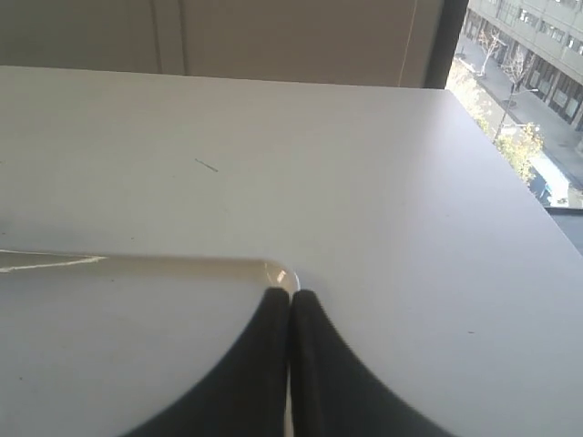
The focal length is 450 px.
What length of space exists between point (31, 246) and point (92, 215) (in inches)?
2.18

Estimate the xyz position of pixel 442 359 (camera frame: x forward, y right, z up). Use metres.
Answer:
(0.290, 0.097, -0.103)

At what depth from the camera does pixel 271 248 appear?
0.374m

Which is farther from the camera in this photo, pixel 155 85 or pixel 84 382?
pixel 155 85

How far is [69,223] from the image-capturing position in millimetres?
394

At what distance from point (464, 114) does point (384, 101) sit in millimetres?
111

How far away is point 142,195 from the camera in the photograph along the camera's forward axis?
0.434 metres

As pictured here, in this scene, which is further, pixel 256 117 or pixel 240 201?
pixel 256 117

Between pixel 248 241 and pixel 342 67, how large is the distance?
56.8 cm

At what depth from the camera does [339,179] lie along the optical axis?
0.471 m

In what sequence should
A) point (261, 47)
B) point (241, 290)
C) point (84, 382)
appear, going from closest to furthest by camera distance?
1. point (84, 382)
2. point (241, 290)
3. point (261, 47)

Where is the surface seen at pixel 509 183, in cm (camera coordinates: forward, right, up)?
(47.6, 23.1, 1.6)

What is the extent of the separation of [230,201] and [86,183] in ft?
0.477

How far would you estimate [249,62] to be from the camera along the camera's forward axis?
2.702ft

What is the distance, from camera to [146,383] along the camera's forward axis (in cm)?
26.9

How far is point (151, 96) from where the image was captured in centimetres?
64.4

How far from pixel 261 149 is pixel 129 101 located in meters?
0.230

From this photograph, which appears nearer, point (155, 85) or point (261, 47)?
point (155, 85)

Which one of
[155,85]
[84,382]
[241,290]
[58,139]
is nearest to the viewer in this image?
[84,382]

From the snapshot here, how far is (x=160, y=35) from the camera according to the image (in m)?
0.781

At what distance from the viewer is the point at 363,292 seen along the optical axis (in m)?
0.336

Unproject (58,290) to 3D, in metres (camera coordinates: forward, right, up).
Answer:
(0.327, -0.167, -0.066)

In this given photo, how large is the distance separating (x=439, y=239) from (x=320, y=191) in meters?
0.124
